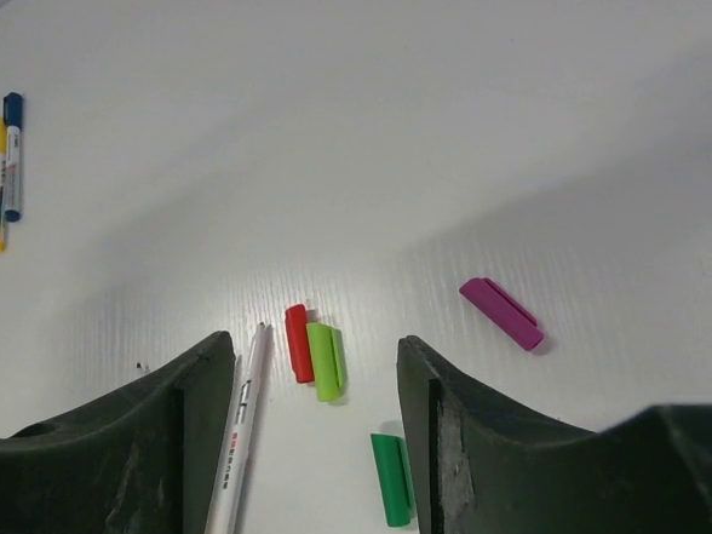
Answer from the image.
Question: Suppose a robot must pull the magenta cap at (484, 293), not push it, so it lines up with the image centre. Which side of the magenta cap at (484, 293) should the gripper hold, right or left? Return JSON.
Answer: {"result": "left"}

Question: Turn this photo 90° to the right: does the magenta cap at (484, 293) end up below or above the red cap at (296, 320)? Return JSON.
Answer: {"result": "below"}

